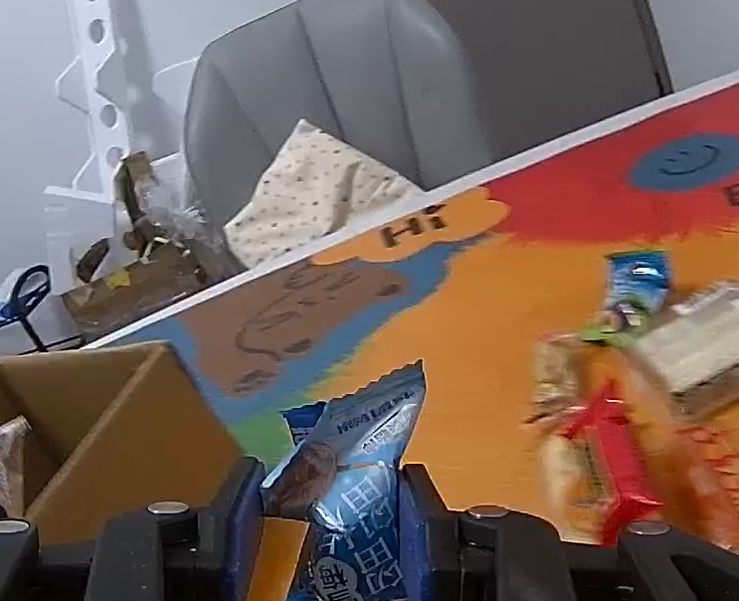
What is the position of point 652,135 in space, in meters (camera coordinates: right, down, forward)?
(0.233, -0.134, 0.570)

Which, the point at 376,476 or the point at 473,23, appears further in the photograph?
the point at 473,23

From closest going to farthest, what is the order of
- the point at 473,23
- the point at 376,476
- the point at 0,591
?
the point at 0,591
the point at 376,476
the point at 473,23

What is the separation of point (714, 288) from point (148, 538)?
31.0 centimetres

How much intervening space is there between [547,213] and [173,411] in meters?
0.319

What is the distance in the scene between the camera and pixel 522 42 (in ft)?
6.564

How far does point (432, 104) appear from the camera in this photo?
1.102 m

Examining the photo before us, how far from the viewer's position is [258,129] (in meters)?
1.192

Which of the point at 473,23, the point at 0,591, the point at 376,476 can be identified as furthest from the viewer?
the point at 473,23

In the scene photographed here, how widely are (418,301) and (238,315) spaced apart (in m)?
0.171

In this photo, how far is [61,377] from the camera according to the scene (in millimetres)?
385

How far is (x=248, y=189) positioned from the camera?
46.53 inches

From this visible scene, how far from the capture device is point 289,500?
0.128 metres

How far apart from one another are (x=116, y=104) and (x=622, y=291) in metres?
1.806

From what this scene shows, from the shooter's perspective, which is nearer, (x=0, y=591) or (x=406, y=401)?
(x=0, y=591)

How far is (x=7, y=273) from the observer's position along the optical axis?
2213 mm

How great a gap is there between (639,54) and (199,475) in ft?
6.789

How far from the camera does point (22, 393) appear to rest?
410 millimetres

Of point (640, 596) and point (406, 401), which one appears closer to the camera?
point (640, 596)

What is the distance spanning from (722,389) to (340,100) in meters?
0.981

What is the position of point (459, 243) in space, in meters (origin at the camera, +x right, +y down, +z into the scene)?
(0.066, -0.042, 0.548)

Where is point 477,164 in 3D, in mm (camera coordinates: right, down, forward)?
(162, -201, 1088)

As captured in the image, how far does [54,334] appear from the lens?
6.984 ft
